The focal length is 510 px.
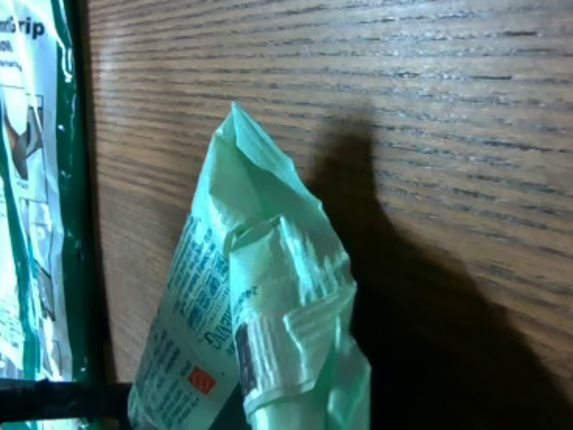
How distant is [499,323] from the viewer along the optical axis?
0.250ft

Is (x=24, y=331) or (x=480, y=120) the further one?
(x=24, y=331)

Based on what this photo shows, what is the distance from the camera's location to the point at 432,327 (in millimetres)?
86

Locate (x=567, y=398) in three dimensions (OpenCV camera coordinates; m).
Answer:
(0.040, 0.026, 0.070)

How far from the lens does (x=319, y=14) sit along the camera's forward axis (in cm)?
9.2

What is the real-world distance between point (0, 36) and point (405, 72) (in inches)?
6.99

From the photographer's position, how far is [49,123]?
0.176 metres

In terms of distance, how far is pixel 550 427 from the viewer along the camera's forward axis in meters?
0.073

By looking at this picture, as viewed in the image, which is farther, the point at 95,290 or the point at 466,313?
the point at 95,290

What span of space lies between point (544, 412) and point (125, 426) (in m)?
0.130

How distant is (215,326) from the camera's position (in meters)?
0.098

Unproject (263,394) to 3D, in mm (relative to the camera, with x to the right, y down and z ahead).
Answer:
(-3, 24, 69)

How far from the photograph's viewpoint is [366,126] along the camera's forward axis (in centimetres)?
8.9

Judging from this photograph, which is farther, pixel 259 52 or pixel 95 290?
pixel 95 290

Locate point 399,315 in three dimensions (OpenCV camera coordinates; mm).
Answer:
(21, 18, 91)

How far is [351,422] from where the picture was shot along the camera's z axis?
6.9 centimetres

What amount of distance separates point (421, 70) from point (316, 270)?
3.5 centimetres

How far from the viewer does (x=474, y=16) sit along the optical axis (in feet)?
0.232

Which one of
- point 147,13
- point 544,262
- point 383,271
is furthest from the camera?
point 147,13

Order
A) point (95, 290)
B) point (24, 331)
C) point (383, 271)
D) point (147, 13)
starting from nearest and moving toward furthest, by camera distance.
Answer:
point (383, 271) < point (147, 13) < point (95, 290) < point (24, 331)

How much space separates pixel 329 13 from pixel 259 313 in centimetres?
5.4
